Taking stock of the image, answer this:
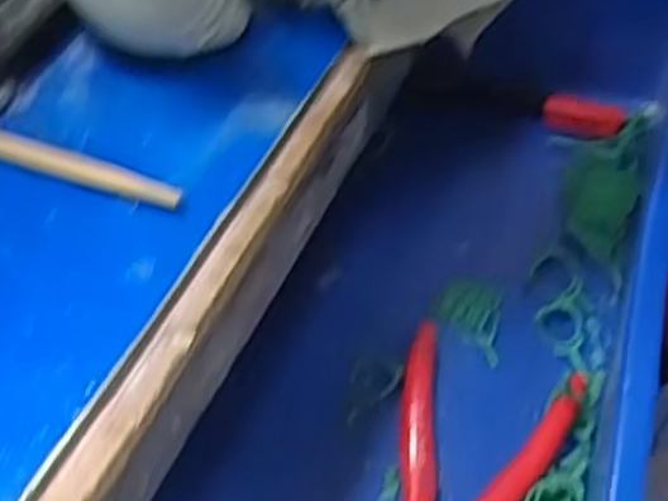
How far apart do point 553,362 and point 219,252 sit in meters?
0.198

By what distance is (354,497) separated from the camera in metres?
0.379

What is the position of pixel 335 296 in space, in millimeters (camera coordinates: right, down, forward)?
(1, 22, 434)

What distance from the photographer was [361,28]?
1.059ft

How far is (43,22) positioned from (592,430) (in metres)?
0.266

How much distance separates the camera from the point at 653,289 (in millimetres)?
347

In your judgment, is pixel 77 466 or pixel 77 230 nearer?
pixel 77 466

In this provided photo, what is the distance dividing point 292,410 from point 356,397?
2.8cm

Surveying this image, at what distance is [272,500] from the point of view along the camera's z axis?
1.237 ft

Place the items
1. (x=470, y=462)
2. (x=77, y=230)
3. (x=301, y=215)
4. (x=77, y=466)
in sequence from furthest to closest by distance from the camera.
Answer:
(x=470, y=462), (x=301, y=215), (x=77, y=230), (x=77, y=466)

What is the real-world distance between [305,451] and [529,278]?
133mm

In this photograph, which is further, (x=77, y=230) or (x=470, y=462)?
(x=470, y=462)

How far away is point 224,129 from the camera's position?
0.306m

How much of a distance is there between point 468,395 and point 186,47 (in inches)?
7.52

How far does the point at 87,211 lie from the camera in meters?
0.287

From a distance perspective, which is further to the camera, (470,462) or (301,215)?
(470,462)

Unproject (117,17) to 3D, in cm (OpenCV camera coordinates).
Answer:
(-7.1, -7.5, 31.0)

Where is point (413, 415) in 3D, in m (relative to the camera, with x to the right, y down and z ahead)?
(0.033, 0.070, 0.388)

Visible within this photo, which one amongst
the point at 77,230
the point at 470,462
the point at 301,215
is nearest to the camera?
the point at 77,230

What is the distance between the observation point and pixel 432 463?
374 mm

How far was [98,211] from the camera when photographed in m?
0.287

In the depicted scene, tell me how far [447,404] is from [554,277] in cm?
8.2

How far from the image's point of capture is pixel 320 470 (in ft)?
1.260
